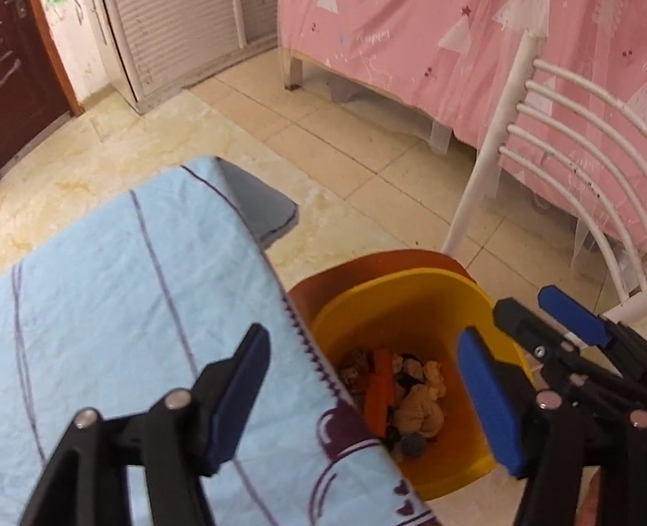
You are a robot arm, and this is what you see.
Q1. Next, the distance between the yellow bin at <447, 300> and the point at <247, 26>. (in inches) Digits only.
A1. 85.6

Q2. Given 6 inches, is the yellow bin at <447, 300> nearer the camera than that? Write 1 for yes and 0 for no.
A2. 0

Q3. Let me know the depth of the point at <236, 408>. (in inches) Digits only.
A3. 3.4

